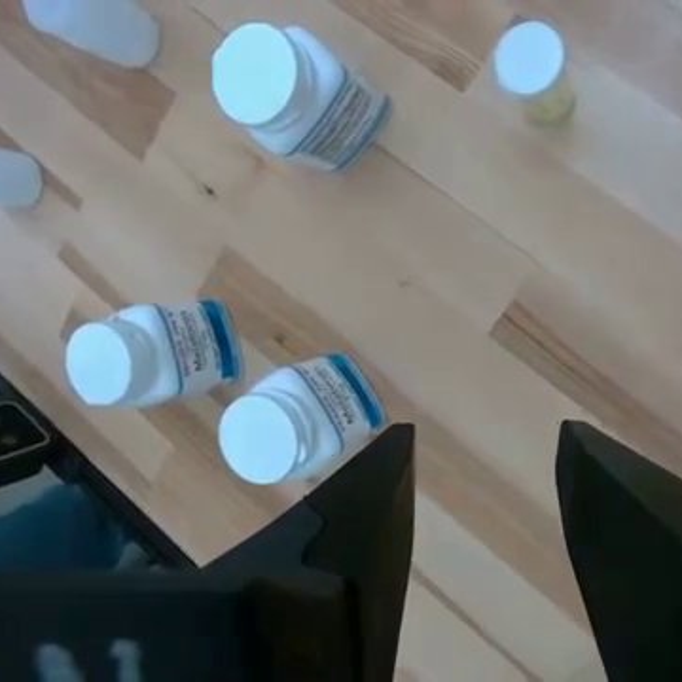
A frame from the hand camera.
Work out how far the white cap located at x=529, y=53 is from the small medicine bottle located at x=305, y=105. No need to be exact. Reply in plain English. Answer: Estimated: 9 centimeters.
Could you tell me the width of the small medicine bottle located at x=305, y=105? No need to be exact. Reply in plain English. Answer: I'd say 5 centimeters.
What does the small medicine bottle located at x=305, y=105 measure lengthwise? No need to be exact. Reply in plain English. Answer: I'd put the small medicine bottle located at x=305, y=105 at 8 centimeters.
